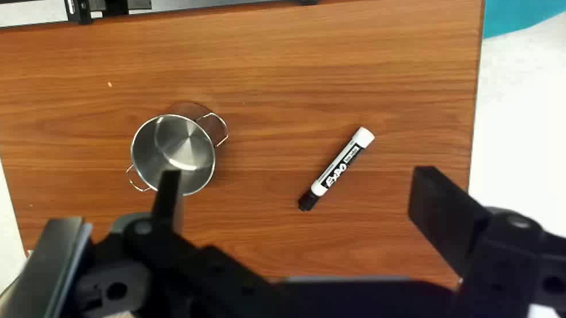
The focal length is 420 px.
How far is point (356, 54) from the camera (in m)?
0.449
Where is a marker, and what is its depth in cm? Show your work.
Position in the image: (361, 139)
Edges: (302, 210), (369, 131)
Size in the image = √((369 - 302)² + (210 - 131)²) = 104 px
Actual size ≈ 12.4 cm
Distance from the camera = focal length × actual size / size in the image = 420 × 12.4 / 104 = 50.1 cm
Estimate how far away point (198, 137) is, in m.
0.520
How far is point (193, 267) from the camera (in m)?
0.091
